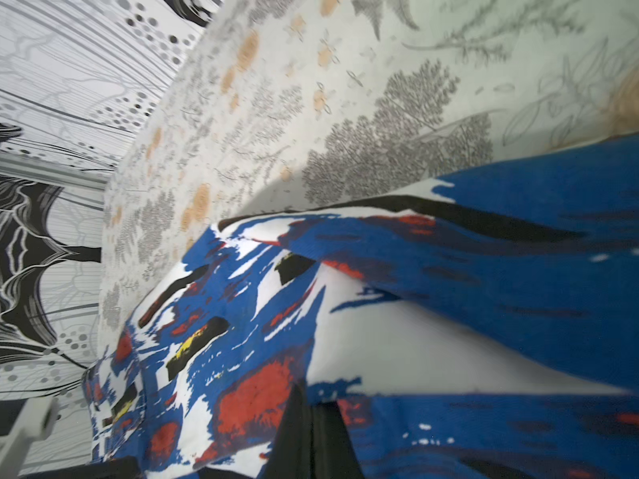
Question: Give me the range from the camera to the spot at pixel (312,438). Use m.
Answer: approx. 0.071 m

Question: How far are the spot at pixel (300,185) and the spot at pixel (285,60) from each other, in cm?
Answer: approx. 12.3 cm

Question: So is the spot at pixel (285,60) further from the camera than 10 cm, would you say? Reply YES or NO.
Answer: YES

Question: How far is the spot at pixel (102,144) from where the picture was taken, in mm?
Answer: approx. 608 mm

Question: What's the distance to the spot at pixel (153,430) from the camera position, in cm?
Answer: approx. 30.6 cm

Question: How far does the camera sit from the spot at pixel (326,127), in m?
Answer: approx. 0.216 m

